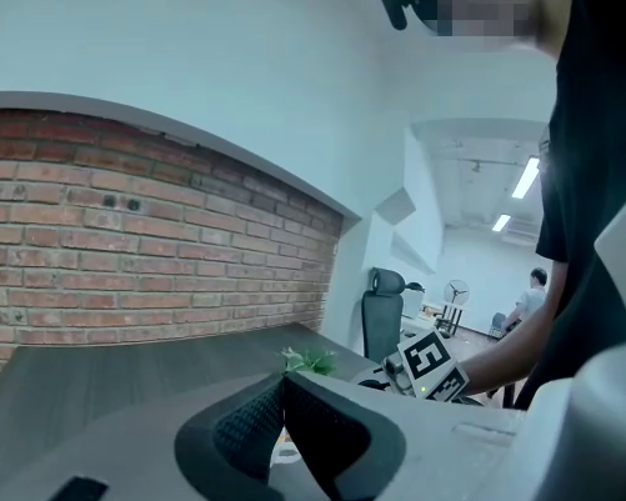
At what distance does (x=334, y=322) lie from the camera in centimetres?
111.7

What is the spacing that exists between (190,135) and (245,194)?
281 millimetres

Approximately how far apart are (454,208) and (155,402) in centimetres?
555.5

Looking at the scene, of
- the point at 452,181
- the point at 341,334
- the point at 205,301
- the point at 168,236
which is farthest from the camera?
the point at 452,181

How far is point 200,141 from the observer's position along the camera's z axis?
465 millimetres

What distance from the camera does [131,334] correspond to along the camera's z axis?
1.267 feet

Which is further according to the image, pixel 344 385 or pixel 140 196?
pixel 140 196

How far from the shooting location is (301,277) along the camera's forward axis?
0.971 meters

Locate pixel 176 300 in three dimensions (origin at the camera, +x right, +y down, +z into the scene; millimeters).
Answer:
(-444, 157, 506)

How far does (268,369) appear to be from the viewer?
0.514 m

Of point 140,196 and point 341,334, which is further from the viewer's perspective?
point 341,334

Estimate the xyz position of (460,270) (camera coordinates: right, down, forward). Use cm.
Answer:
(346.2, 37.6, 391.7)

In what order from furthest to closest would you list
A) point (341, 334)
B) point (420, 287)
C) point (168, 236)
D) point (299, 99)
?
point (420, 287)
point (341, 334)
point (299, 99)
point (168, 236)

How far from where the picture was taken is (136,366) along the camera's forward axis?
0.313 meters

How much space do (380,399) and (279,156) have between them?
0.678 meters

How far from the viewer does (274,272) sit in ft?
2.698

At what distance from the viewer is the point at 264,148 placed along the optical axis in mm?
557

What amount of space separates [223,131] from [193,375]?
681mm

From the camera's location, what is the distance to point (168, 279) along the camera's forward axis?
48.1 centimetres

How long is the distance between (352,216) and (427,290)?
403.9 centimetres

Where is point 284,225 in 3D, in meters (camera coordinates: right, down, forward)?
(-0.127, -0.113, 0.836)

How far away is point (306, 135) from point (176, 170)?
0.485m

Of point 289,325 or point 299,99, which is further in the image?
point 289,325
